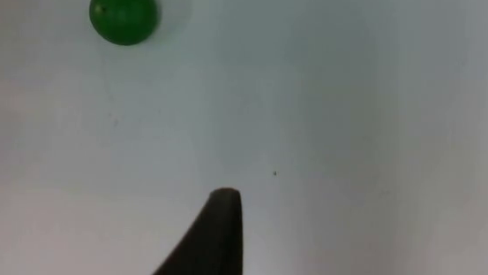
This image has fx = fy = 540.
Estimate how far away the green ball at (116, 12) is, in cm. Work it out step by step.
Actual size ≈ 4.4 cm
Edges: (89, 12), (157, 12)
Size in pixels = 157 - 89 = 68 px
Depth = focal length · actual size / size in pixels = 540 · 4.4 / 68 = 34.9 cm
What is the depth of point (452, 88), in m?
0.368
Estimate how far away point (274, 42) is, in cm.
38.1
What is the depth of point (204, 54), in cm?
38.1
